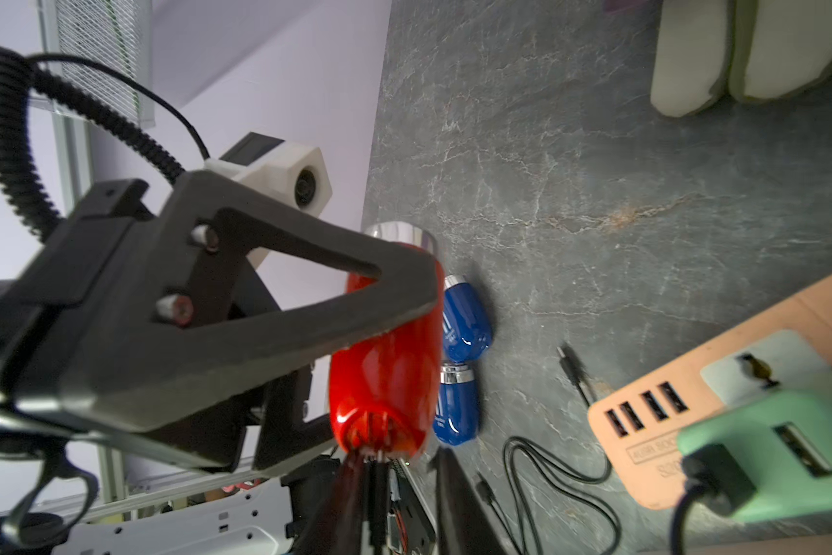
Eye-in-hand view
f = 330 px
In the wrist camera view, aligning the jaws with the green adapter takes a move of 10.5 cm right and 0.9 cm up.
